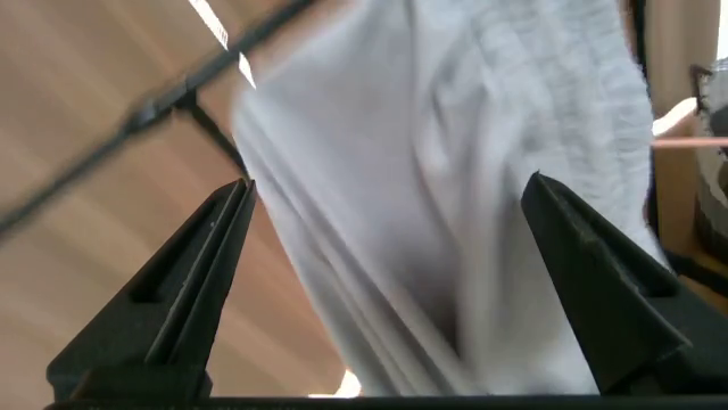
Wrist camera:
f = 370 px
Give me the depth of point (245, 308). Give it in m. 0.936
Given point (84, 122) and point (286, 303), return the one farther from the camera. point (286, 303)
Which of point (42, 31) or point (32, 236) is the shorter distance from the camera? point (42, 31)
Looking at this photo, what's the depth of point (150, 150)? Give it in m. 0.707
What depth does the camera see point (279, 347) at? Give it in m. 1.033
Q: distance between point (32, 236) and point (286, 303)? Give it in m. 0.553
